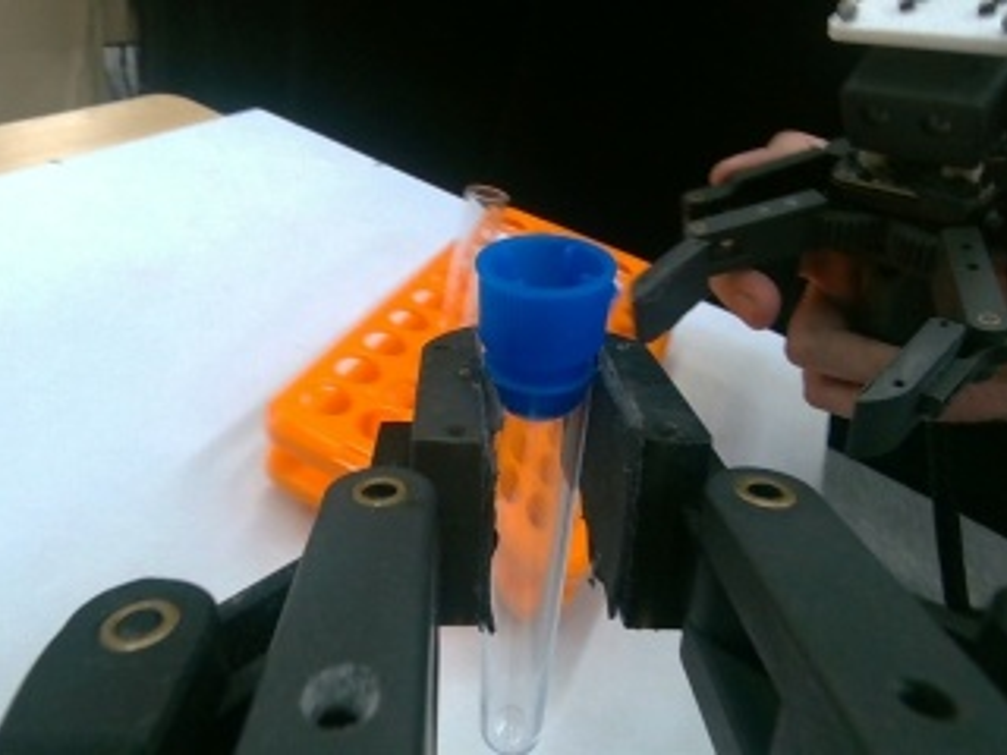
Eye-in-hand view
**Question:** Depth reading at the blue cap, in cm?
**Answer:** About 9.9 centimeters.

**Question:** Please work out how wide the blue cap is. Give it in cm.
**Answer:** About 1.7 centimeters.

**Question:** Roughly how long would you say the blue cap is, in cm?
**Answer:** About 2.6 centimeters.

